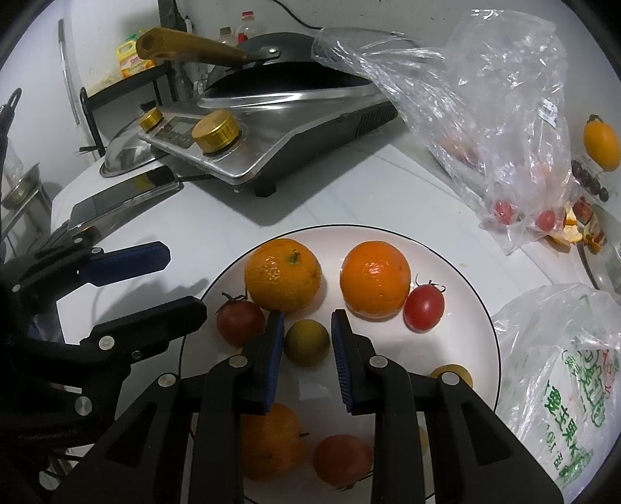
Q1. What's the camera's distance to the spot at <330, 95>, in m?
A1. approximately 0.225 m

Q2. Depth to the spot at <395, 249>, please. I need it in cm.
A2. approximately 13.0 cm

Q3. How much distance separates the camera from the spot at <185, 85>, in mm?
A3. approximately 692 mm

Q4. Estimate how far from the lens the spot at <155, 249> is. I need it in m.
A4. approximately 0.122 m

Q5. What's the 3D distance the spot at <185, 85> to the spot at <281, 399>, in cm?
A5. approximately 106.2 cm

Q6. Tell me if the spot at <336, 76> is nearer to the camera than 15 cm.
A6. no

